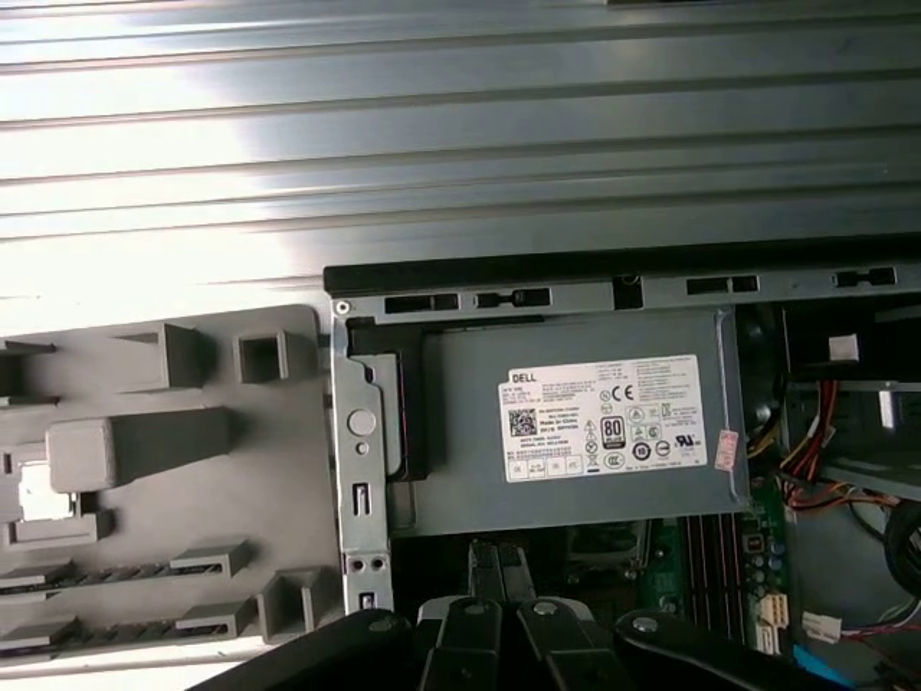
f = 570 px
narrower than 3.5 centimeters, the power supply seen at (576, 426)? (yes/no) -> no
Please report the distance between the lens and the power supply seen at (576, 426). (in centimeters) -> 22
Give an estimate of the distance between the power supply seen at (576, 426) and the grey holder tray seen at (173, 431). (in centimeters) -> 21
